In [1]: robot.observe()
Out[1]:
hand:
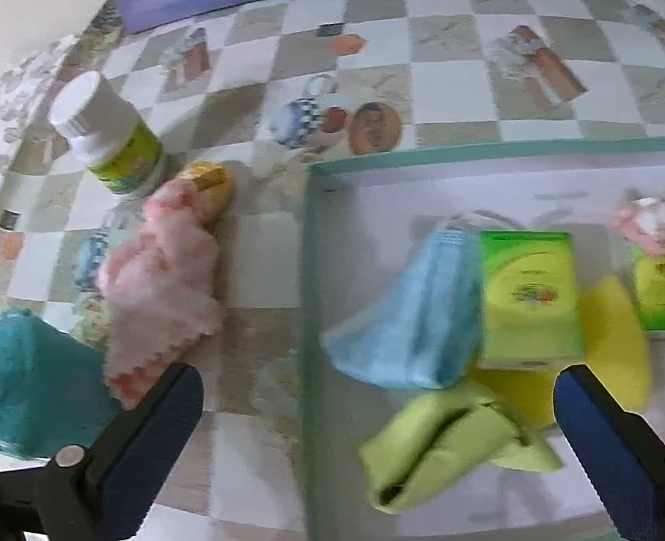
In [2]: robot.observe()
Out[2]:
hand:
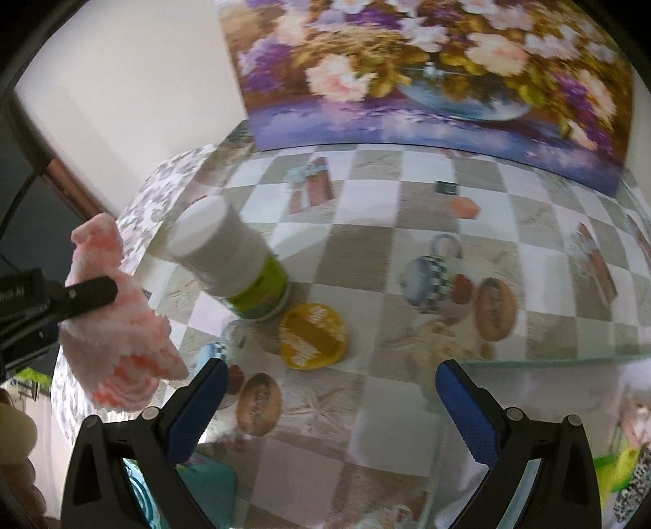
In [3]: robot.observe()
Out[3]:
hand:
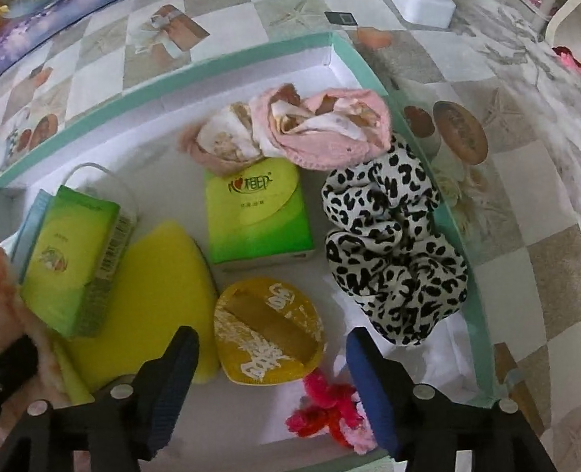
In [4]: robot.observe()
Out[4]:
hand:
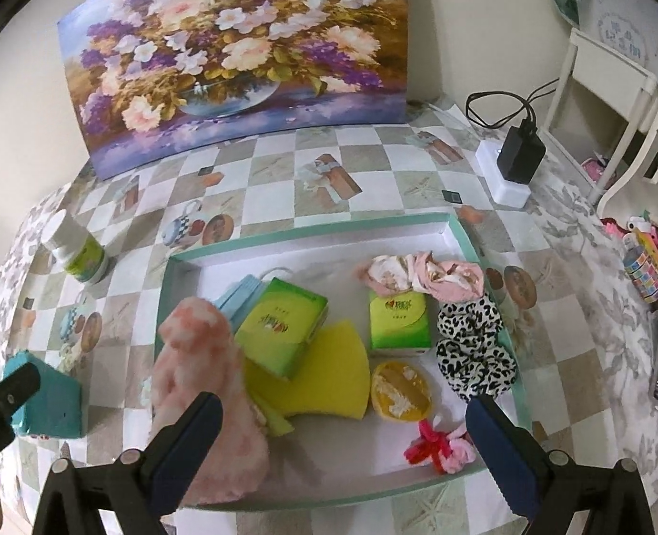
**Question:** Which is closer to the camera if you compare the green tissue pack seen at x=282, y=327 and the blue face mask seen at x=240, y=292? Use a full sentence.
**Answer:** Looking at the green tissue pack seen at x=282, y=327 and the blue face mask seen at x=240, y=292, what sits nearer the lens is the green tissue pack.

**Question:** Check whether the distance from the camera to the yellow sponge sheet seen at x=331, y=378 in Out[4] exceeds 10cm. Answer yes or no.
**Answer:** Yes.

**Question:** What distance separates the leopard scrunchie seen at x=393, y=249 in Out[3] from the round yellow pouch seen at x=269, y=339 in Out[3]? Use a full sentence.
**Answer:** As the crow flies, the leopard scrunchie seen at x=393, y=249 in Out[3] to the round yellow pouch seen at x=269, y=339 in Out[3] is 6.8cm.

